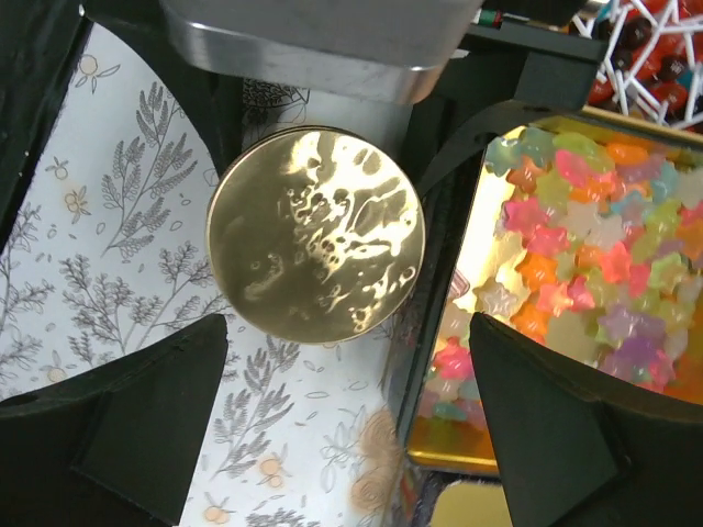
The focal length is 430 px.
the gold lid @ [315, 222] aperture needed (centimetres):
8.0
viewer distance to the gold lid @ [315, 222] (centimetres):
15.8
